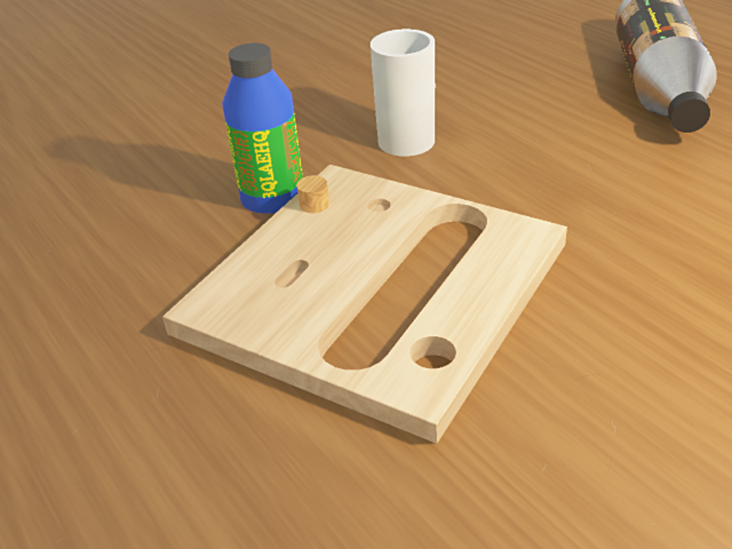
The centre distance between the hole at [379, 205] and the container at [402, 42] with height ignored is 121 mm.
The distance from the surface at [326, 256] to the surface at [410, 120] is 167 mm.
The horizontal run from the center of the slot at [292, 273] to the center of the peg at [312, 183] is 82 mm.
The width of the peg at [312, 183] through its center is 23 mm.
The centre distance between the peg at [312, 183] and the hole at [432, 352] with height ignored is 181 mm.
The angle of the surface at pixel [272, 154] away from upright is 0 deg.
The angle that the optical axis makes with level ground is 39 deg.
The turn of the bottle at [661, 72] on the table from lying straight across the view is 85 deg.
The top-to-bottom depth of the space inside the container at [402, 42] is 88 mm.
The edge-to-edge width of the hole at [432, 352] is 28 mm.
